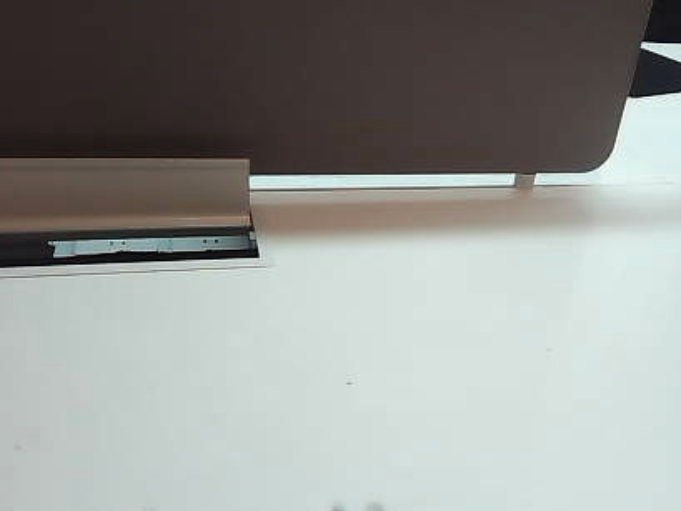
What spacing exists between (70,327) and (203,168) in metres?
0.211

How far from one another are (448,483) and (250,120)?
1.403ft

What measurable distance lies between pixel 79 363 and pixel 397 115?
39.4cm

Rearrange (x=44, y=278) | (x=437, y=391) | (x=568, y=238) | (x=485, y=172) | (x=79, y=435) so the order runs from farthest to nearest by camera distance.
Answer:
(x=485, y=172) > (x=568, y=238) > (x=44, y=278) > (x=437, y=391) > (x=79, y=435)

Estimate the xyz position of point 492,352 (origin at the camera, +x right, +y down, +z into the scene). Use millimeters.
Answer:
(118, 76, 583)

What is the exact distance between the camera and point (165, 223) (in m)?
0.735

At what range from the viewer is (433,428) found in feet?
1.658

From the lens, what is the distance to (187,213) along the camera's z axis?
0.748m

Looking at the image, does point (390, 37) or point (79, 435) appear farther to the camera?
point (390, 37)

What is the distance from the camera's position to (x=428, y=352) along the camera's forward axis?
58.0 centimetres

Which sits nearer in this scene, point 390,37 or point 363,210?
point 390,37

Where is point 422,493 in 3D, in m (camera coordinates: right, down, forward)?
(0.049, 0.144, 0.456)

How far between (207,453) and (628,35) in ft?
1.982

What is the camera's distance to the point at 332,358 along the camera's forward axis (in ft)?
1.858

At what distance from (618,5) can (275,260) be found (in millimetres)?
440

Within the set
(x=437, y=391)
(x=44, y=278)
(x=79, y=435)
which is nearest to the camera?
(x=79, y=435)

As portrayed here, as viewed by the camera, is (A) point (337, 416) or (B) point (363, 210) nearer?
(A) point (337, 416)

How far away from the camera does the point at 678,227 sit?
0.797 m

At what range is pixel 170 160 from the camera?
727 mm

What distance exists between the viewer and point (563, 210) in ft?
2.683

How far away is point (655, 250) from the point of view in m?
0.747

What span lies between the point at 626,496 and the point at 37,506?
34.4cm

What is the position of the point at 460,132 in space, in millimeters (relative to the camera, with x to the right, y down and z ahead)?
(128, -133, 801)
